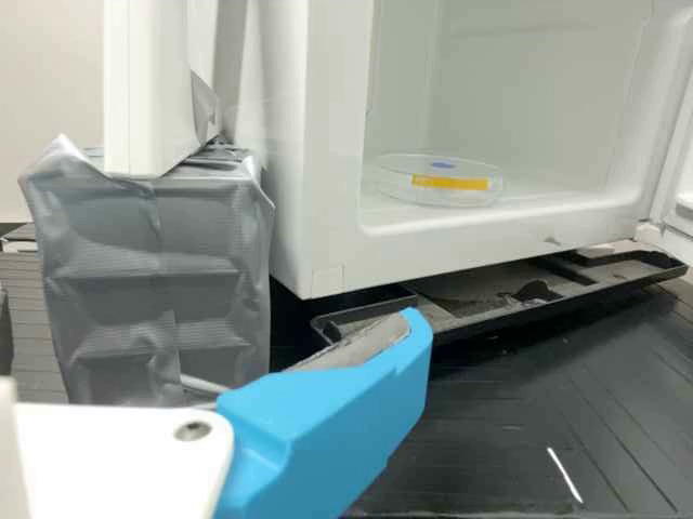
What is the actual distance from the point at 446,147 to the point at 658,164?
0.768 ft

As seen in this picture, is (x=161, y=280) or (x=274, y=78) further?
(x=274, y=78)

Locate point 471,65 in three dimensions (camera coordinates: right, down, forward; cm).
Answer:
(13.2, -21.3, 52.0)

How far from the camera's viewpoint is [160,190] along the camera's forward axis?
18.2cm

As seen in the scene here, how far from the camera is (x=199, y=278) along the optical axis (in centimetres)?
19.7

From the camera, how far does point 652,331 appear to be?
31.5 cm

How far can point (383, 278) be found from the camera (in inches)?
10.57

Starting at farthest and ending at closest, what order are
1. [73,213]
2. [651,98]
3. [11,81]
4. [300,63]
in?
[11,81] > [651,98] > [300,63] > [73,213]

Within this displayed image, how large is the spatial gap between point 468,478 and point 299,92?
0.181 meters

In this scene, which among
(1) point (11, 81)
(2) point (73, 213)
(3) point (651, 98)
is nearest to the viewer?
(2) point (73, 213)

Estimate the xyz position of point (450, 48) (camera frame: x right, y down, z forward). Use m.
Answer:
(0.114, -0.241, 0.540)

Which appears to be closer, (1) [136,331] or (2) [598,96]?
(1) [136,331]

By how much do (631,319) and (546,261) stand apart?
81mm

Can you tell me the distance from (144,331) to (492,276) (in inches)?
10.20

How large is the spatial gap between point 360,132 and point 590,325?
8.23 inches

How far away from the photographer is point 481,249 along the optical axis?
0.306 m

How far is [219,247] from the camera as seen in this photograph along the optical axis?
19.4 centimetres

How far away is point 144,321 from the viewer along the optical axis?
0.650ft

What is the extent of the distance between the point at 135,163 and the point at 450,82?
1.482 feet

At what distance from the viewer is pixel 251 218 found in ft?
0.639

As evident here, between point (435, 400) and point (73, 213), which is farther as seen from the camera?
point (435, 400)

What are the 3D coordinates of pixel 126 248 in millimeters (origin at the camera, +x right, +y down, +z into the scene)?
(-88, -4, 187)

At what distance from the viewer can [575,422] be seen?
230 millimetres
